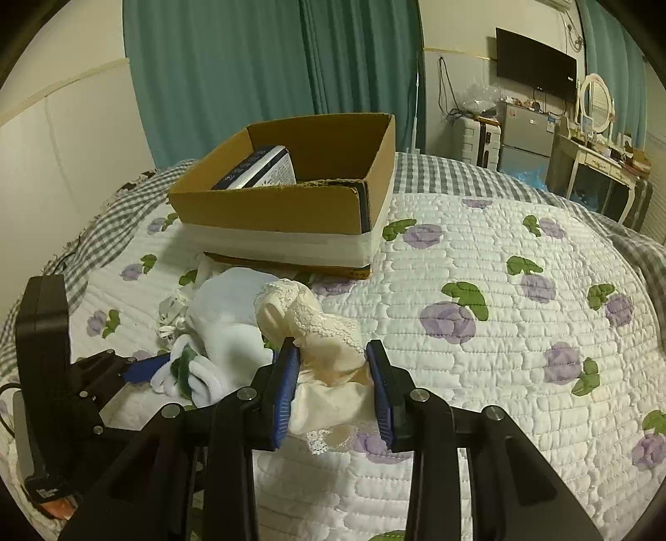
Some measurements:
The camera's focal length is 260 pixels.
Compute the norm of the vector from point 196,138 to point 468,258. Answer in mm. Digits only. 1161
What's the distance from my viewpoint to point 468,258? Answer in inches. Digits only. 9.4
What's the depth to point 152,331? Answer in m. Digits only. 0.232
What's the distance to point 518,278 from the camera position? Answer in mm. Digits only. 207
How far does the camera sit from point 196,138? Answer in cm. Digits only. 89.9
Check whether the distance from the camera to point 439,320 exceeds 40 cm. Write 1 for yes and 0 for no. 0
